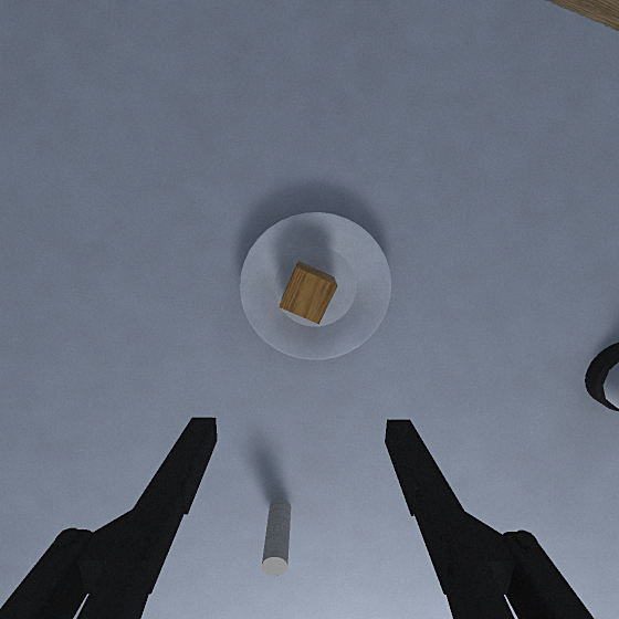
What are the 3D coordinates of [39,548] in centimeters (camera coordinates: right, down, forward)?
(-41.0, 36.3, 49.0)

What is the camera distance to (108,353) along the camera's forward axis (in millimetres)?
396

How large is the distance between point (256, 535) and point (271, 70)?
597mm

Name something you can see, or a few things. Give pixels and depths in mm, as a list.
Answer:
- cube (308, 292): 324 mm
- cylinder (276, 538): 407 mm
- plate (331, 256): 359 mm

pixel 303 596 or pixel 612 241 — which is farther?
pixel 303 596

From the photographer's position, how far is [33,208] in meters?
0.346

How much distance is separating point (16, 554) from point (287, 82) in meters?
0.754

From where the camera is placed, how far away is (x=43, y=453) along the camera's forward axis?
0.439 m

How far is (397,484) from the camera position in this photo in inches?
18.00

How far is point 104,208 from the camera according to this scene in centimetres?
34.7

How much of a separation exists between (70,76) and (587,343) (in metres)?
0.636

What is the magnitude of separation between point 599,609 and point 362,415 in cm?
55.8

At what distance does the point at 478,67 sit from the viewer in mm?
311

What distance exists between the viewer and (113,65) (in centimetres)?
30.9

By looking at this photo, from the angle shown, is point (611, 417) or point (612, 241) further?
point (611, 417)

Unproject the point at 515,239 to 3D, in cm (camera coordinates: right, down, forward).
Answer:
(22.9, -7.8, 35.8)

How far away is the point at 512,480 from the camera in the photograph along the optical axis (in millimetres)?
456

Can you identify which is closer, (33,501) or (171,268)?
(171,268)
